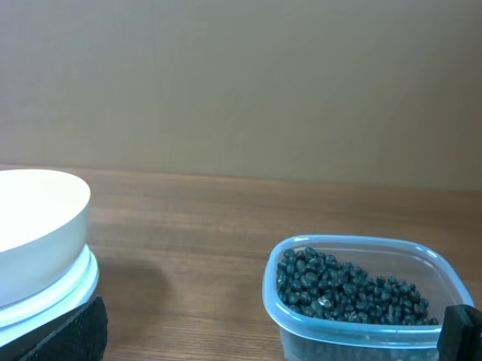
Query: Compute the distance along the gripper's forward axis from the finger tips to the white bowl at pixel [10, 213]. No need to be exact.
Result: I'd say 10 in.
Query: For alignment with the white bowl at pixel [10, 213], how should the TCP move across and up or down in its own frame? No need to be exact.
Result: It's 11 in to the left and 4 in down in the gripper's frame.
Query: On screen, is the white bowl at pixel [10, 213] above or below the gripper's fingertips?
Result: In the picture, the white bowl at pixel [10, 213] is above the gripper's fingertips.
